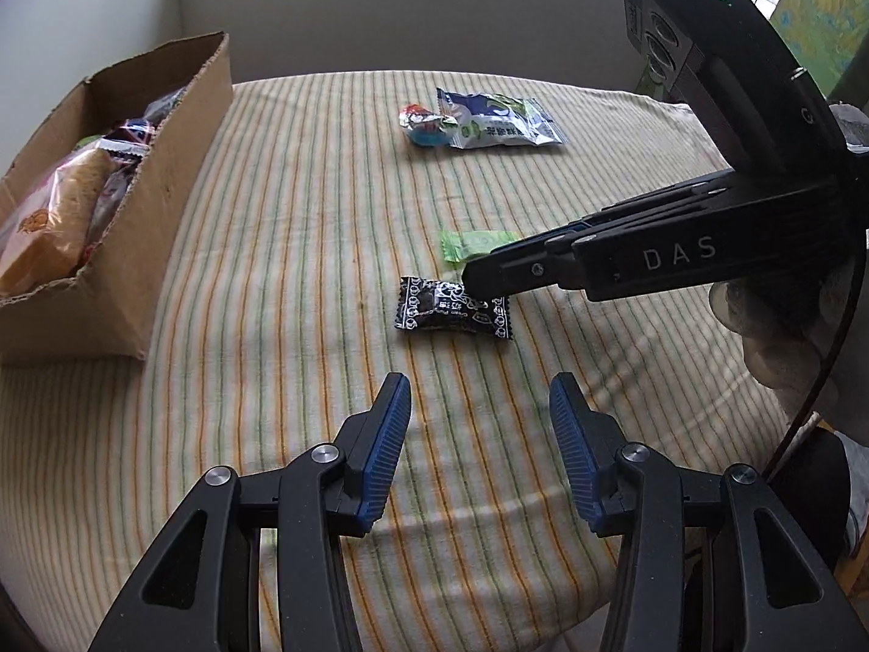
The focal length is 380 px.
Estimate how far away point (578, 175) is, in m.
0.266
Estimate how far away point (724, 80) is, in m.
0.078
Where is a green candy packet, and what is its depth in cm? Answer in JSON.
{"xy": [458, 247], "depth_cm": 19.5}
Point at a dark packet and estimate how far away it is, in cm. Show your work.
Position in the image: (431, 304)
Edge pixels: (399, 302), (509, 311)
Size in the image = sqrt((509 - 399)^2 + (311 - 302)^2) = 110 px
Physical size: about 4.9 cm
Depth = focal length * physical size / size in the image = 380 * 4.9 / 110 = 16.9 cm
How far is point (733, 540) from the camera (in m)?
0.047
